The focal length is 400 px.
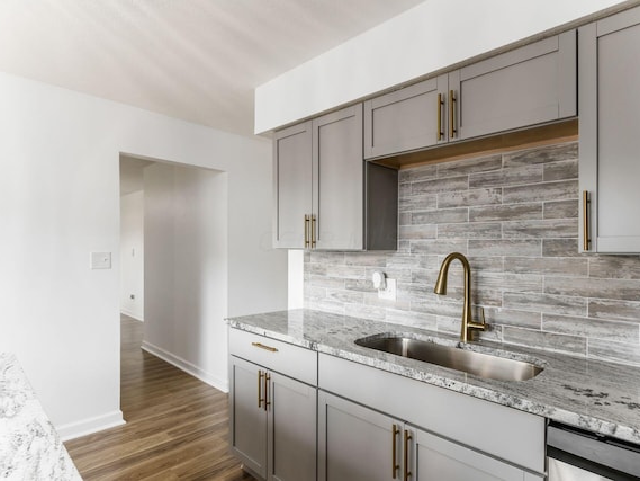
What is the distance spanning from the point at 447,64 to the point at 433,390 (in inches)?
51.6

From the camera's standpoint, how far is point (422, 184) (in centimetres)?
219

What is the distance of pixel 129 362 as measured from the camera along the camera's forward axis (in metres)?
4.59

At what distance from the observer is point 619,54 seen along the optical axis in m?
1.29

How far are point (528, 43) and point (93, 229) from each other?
287 cm

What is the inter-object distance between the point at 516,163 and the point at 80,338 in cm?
298

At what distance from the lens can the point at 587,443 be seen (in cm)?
104

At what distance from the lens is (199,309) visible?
4.14 meters

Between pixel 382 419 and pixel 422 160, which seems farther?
pixel 422 160

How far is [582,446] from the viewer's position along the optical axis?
1053mm

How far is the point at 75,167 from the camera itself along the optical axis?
9.38 feet

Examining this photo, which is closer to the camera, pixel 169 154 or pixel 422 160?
pixel 422 160

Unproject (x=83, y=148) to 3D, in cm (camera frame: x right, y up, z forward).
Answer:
(-167, 65, 290)

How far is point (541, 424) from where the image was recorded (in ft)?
3.72

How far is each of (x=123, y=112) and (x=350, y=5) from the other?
205 cm

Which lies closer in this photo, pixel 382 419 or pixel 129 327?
pixel 382 419

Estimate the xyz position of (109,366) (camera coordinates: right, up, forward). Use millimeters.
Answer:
(-1553, -931, 3025)

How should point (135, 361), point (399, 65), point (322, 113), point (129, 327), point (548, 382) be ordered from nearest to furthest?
point (548, 382) < point (399, 65) < point (322, 113) < point (135, 361) < point (129, 327)

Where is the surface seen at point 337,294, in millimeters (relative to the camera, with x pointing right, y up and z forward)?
(118, -349, 2609)

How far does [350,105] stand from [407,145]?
1.58ft

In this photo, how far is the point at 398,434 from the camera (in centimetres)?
150

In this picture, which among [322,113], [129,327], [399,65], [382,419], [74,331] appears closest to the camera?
[382,419]

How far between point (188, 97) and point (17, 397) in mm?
2277
